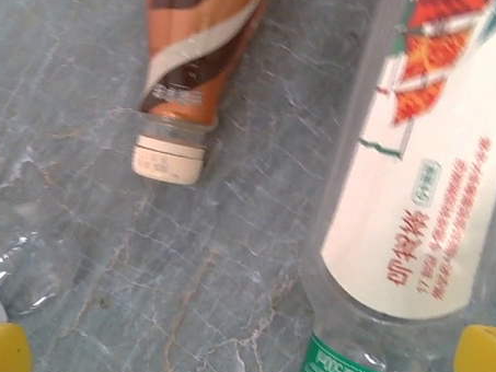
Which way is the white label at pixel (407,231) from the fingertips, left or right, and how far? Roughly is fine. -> Looks like 0.05 m right.
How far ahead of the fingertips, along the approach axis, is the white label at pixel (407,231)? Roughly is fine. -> 0.04 m from the fingertips.
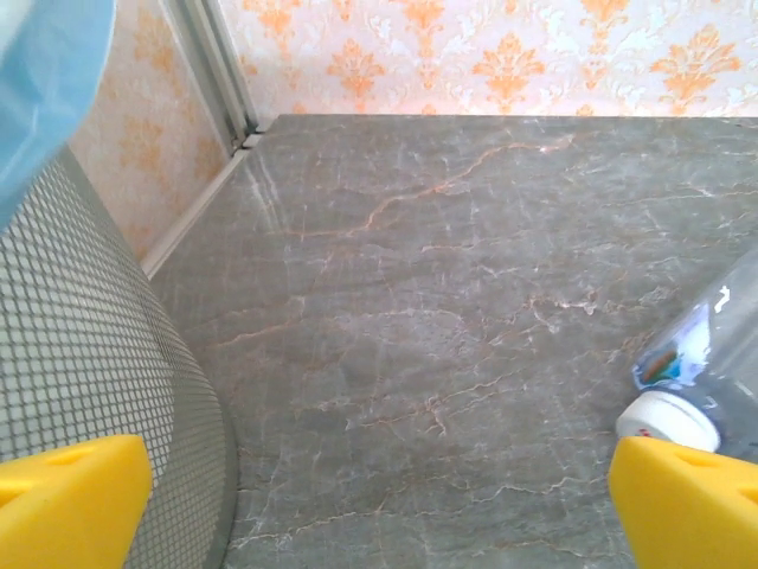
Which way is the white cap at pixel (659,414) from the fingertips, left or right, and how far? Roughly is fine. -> Looks like 0.11 m right.
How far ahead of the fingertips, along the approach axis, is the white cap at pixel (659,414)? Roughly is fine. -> 0.07 m from the fingertips.
